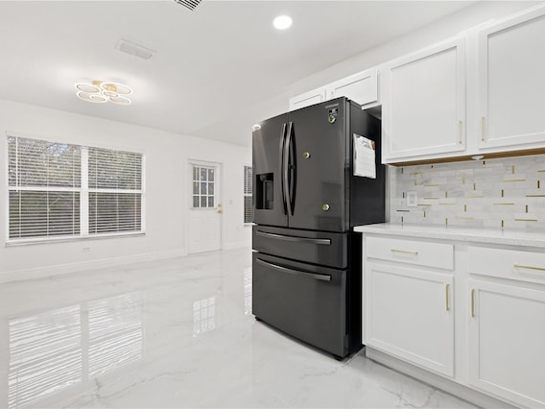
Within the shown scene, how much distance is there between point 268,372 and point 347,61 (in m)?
2.81

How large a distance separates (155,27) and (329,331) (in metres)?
2.74

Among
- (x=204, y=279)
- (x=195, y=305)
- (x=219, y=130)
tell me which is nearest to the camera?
(x=195, y=305)

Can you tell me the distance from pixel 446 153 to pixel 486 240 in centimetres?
64

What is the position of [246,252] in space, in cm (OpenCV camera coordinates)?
(-59, 106, 615)

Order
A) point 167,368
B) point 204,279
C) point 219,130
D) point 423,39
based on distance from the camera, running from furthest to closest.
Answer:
point 219,130, point 204,279, point 423,39, point 167,368

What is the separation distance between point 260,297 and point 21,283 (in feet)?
11.5

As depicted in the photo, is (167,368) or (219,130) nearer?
(167,368)

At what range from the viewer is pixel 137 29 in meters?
2.32

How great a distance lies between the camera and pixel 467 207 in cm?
205

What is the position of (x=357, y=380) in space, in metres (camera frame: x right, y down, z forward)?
(0.52, 1.09, 1.76)

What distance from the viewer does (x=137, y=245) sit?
200 inches

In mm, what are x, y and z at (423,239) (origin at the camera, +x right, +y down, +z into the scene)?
(883, 206, 1697)

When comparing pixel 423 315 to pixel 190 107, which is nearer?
pixel 423 315

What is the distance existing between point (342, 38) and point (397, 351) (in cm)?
247

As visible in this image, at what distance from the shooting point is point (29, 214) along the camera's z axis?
397 cm

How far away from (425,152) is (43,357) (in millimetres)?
3010

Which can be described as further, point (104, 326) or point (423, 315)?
point (104, 326)

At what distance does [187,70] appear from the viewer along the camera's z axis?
3.04m

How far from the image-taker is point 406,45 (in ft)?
8.06

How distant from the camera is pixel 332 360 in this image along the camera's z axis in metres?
1.97

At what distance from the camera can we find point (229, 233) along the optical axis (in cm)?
671

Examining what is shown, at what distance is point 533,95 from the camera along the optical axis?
5.18 feet
